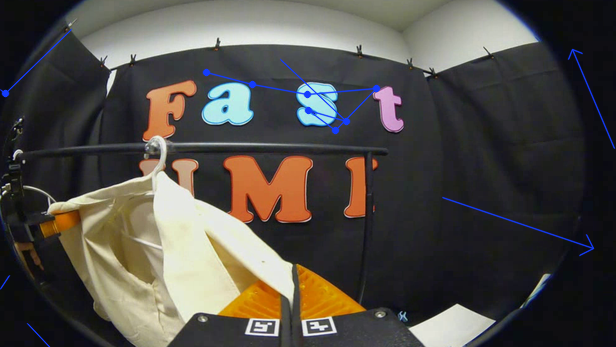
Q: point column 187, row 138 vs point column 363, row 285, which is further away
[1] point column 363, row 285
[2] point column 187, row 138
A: 2
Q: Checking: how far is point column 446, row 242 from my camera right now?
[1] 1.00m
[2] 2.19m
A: 1
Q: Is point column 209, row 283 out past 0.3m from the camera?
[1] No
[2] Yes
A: 1
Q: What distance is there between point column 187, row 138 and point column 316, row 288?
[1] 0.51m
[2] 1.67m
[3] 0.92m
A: 3
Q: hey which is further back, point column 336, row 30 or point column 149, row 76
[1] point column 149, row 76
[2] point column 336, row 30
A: 2
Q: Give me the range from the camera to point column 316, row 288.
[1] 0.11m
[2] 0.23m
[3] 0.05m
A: 1
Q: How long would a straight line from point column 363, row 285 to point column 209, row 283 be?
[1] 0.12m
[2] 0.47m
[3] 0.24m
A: 2
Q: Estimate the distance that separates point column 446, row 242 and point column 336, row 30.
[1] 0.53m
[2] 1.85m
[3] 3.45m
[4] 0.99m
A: 2
